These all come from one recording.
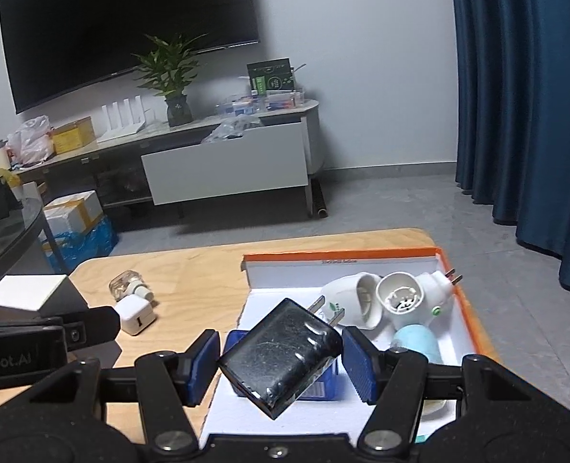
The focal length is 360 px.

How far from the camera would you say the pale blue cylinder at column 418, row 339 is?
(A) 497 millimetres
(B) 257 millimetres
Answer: (B) 257 millimetres
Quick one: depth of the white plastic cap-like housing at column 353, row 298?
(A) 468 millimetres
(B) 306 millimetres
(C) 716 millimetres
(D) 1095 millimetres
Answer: (B) 306 millimetres
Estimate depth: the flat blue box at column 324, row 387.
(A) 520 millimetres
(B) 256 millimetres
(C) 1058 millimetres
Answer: (B) 256 millimetres
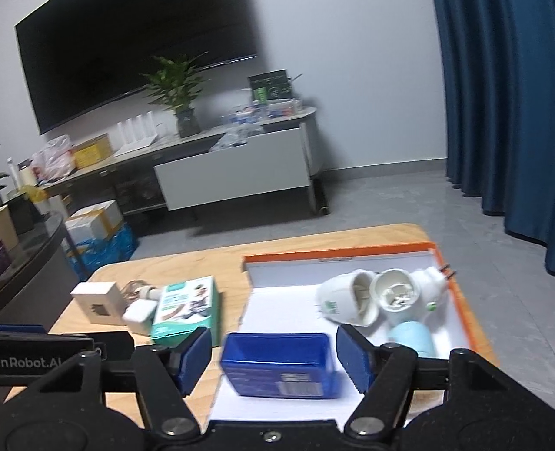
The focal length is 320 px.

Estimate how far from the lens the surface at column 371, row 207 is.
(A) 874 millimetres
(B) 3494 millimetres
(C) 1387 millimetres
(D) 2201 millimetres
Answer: (C) 1387 millimetres
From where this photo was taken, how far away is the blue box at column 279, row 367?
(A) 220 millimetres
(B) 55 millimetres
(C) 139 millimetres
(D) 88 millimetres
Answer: (A) 220 millimetres
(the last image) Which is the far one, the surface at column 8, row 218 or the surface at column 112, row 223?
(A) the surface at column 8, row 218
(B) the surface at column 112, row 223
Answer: (B) the surface at column 112, row 223
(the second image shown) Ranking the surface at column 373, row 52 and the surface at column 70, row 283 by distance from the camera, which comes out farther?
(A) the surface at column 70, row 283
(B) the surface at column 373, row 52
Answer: (B) the surface at column 373, row 52
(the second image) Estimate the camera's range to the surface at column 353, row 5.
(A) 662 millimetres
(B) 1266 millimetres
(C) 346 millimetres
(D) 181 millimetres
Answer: (B) 1266 millimetres
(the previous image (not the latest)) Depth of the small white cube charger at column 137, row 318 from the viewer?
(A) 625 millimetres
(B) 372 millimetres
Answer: (B) 372 millimetres
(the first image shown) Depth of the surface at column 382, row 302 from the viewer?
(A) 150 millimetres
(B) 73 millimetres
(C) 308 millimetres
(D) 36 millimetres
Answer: (C) 308 millimetres
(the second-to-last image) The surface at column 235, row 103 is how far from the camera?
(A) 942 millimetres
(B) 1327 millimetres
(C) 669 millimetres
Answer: (B) 1327 millimetres
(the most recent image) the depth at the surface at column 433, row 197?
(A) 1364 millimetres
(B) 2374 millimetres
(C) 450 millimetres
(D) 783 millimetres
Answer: (A) 1364 millimetres
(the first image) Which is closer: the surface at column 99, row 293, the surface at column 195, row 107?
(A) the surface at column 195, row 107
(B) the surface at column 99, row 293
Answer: (B) the surface at column 99, row 293
